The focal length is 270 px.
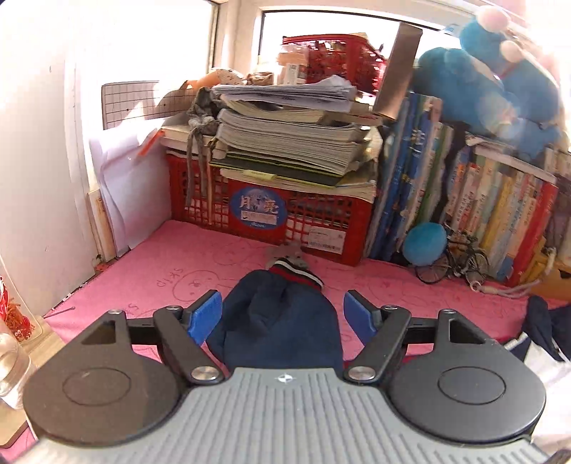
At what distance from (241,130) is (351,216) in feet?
0.674

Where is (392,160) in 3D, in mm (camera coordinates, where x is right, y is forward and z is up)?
(155, 354, 104)

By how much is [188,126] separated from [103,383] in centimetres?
47.4

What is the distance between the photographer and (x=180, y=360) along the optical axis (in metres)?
0.064

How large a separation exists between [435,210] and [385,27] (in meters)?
0.421

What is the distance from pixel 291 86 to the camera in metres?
0.301

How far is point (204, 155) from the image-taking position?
1.312ft

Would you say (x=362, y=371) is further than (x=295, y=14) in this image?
No

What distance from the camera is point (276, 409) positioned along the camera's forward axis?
0.156 feet

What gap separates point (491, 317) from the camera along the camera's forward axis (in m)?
0.316

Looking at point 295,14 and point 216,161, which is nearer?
point 216,161

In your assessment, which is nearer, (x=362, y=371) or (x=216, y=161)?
(x=362, y=371)

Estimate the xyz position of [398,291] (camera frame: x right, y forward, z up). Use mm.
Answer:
(168, 367, -89)

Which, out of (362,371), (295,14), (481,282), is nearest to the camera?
(362,371)

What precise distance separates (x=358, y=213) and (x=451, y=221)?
17.6 centimetres

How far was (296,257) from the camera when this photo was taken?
39.9 cm

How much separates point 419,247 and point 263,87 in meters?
0.321

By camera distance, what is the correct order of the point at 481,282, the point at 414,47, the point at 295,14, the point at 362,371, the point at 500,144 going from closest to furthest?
the point at 362,371 → the point at 414,47 → the point at 500,144 → the point at 481,282 → the point at 295,14

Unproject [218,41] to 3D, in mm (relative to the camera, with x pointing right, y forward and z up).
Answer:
(-156, 495, 445)

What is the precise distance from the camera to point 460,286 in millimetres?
382

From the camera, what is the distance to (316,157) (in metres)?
0.324

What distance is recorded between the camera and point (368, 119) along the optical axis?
33.7cm

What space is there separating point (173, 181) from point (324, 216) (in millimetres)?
282
